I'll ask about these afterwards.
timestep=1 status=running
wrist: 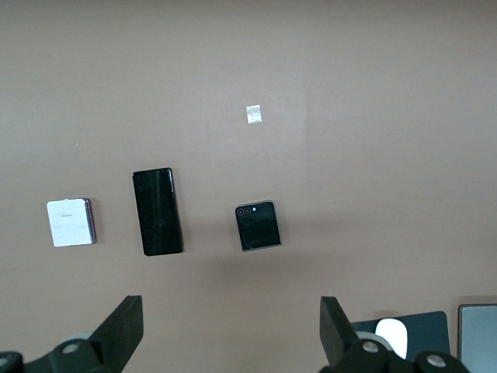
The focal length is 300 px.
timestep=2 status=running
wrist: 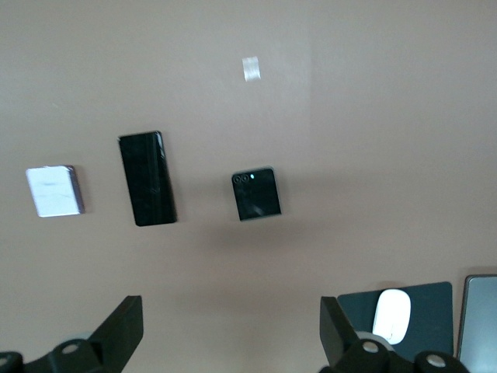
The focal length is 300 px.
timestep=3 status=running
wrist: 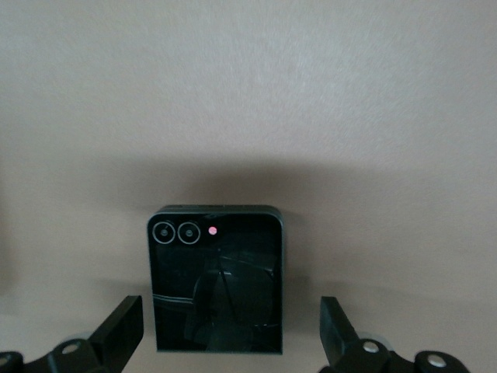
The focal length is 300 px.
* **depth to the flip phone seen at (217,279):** 15.0 cm.
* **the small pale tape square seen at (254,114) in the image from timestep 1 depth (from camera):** 53.2 cm.
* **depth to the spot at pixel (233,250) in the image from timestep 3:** 14.7 cm.
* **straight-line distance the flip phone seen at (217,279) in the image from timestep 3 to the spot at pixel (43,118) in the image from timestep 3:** 12.4 cm.
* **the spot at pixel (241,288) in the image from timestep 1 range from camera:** 56.6 cm.
